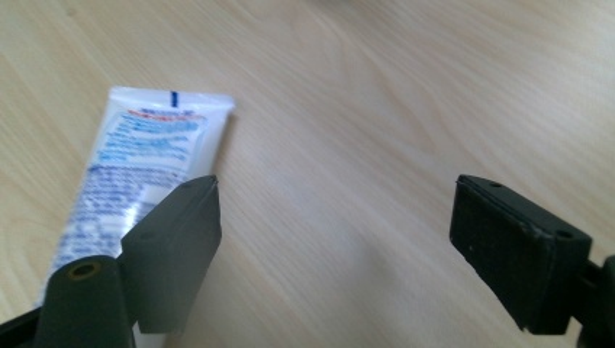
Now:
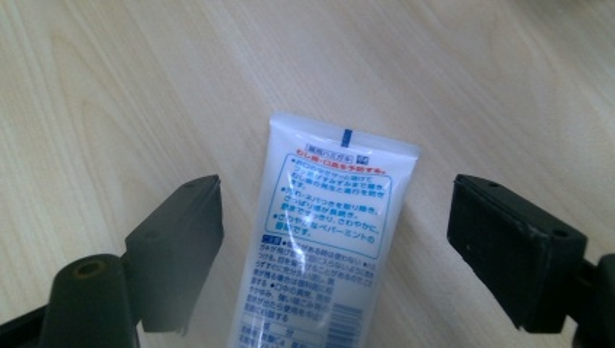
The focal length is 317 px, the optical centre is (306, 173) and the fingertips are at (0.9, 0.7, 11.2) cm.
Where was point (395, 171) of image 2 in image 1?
[212, 115]
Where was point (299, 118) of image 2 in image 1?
[134, 90]
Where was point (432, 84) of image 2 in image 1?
[249, 57]
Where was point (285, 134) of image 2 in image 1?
[121, 102]
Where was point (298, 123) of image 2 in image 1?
[133, 94]
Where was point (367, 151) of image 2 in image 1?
[192, 107]
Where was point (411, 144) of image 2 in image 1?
[227, 95]
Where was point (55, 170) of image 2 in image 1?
out of view
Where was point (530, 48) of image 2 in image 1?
[322, 26]
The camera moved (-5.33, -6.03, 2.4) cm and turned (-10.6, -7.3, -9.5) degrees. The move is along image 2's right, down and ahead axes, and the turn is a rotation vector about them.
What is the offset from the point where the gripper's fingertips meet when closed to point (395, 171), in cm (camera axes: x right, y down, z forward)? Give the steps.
Match in image 1: (212, 115)
Lens distortion: small
Corrected for the turn = (212, 115) rotated by (10.6, 7.3, 9.5) degrees = (266, 42)
Disparity in x = 266 - 395 = -129 px
Pixels from centre = 266 - 306 = -40 px
Depth = (focal length * move right - pixels from centre * move ahead) / disparity = (317 * (-5.33) - (-40) * 2.4) / (-129) = (-1689.61 - (-96)) / (-129) = -1593.61 / (-129) = 12.4 cm
Right of the camera = (x - centre x) * depth / focal length = (395 - 306) * 12.4 / 317 = 3.5 cm
Down from the camera = (y - centre y) * depth / focal length = (171 - 173) * 12.4 / 317 = -0.1 cm
From the fingertips = (right, down, depth) - fingertips = (3.5, -0.1, 12.4) - (0.9, 0.7, 11.2) = (2.6, -0.8, 1.2) cm
Between the fingers? maybe
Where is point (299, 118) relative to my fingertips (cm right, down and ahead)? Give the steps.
Match in image 1: (134, 90)
Lens distortion: small
Corrected for the turn = (134, 90) rotated by (10.6, 7.3, 9.5) degrees = (193, 5)
Disparity in y = 5 - 118 = -113 px
Pixels from centre = 5 - 173 = -168 px
Depth = (focal length * move down - pixels from centre * move ahead) / disparity = (317 * (-6.03) - (-168) * 2.4) / (-113) = (-1911.51 - (-403.2)) / (-113) = -1508.31 / (-113) = 13.3 cm
Right of the camera = (x - centre x) * depth / focal length = (299 - 306) * 13.3 / 317 = -0.3 cm
Down from the camera = (y - centre y) * depth / focal length = (118 - 173) * 13.3 / 317 = -2.3 cm
From the fingertips = (right, down, depth) - fingertips = (-0.3, -2.3, 13.3) - (0.9, 0.7, 11.2) = (-1.2, -3.0, 2.1) cm
Between the fingers? no
